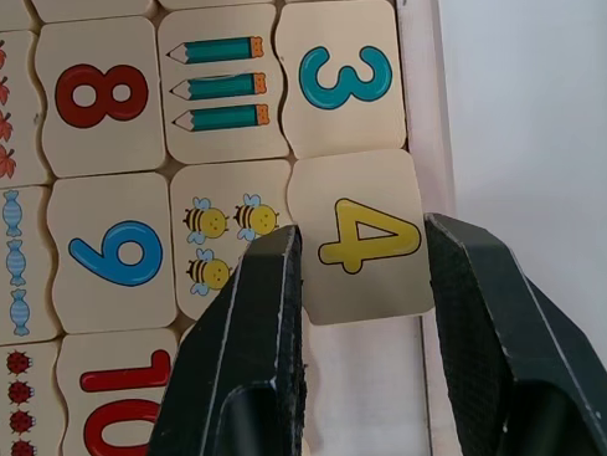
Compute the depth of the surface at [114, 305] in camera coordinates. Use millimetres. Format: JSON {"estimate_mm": 113}
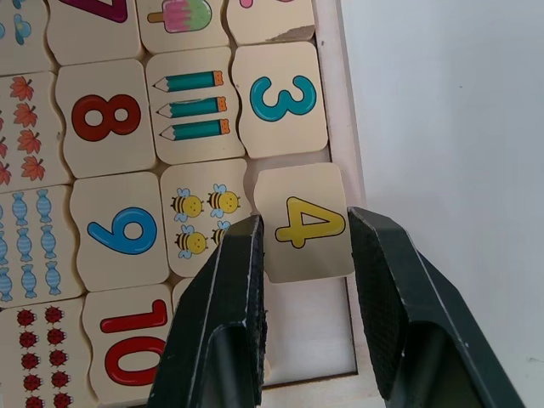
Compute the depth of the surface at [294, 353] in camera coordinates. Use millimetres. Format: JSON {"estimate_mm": 110}
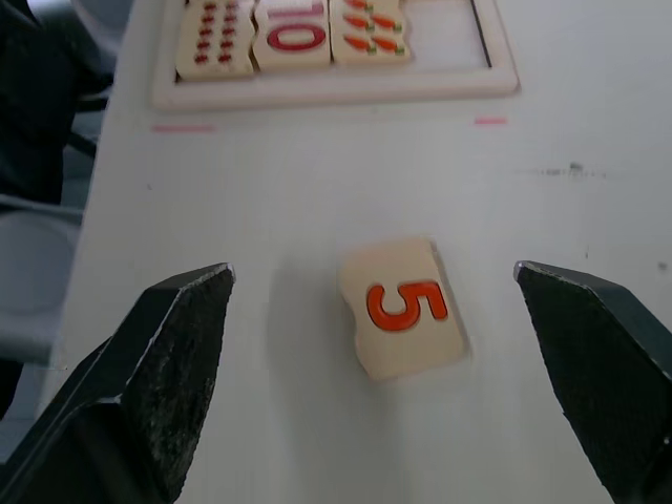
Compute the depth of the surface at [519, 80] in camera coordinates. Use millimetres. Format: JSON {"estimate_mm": 145}
